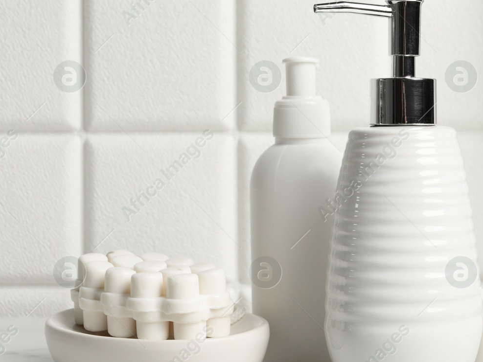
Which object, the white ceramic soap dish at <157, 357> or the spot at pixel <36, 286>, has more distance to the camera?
spot at pixel <36, 286>
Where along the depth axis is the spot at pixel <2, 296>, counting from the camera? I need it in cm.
67.4
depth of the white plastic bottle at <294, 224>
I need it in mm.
531
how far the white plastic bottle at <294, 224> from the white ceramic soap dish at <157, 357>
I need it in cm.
9.8
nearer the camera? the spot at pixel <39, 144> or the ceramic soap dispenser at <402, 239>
ceramic soap dispenser at <402, 239>
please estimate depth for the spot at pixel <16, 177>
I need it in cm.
67.0
